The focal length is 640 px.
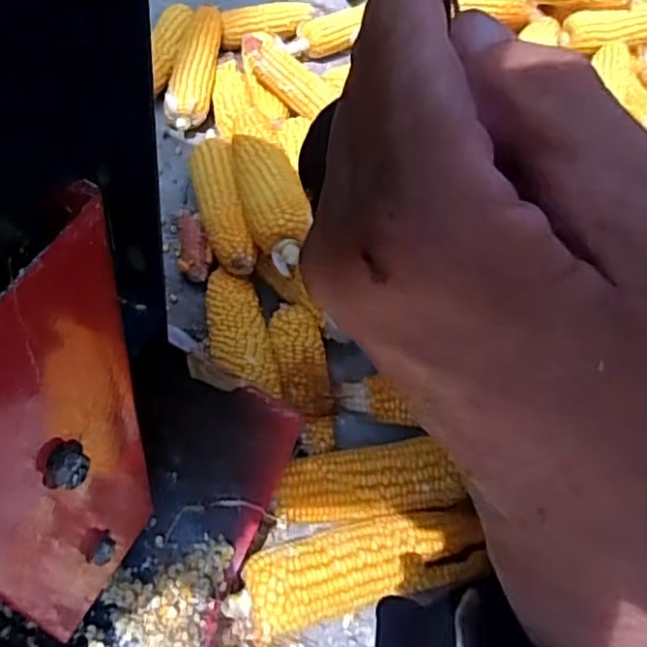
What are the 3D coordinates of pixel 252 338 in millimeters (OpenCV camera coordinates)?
(-74, 6, 619)

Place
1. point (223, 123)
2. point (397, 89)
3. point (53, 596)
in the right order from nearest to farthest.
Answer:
point (397, 89)
point (53, 596)
point (223, 123)

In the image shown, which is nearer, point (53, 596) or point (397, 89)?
point (397, 89)

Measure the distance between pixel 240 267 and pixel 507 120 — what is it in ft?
1.80

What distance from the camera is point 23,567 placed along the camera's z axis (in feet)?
1.64

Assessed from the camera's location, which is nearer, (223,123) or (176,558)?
(176,558)

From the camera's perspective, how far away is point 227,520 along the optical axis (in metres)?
0.54

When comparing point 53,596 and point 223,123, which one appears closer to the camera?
point 53,596

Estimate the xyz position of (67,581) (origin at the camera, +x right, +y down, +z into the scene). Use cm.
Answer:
(-20.1, 18.9, 50.5)

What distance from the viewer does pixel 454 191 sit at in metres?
0.09

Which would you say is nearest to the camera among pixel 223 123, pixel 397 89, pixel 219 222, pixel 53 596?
pixel 397 89

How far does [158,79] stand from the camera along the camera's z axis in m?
0.80

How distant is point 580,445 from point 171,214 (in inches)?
26.69

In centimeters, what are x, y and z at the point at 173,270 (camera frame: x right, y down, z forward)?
(-17.4, -6.6, 69.8)

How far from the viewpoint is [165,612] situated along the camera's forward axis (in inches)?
20.51

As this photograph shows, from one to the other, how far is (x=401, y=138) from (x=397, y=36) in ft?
0.06

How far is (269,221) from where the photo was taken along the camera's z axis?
0.61m

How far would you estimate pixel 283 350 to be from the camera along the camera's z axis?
625mm

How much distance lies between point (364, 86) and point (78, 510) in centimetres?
50.0

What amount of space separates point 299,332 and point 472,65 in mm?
528

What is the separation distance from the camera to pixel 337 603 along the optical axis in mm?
546

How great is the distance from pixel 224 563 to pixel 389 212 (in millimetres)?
495

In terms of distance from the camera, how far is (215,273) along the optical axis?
66.5 cm
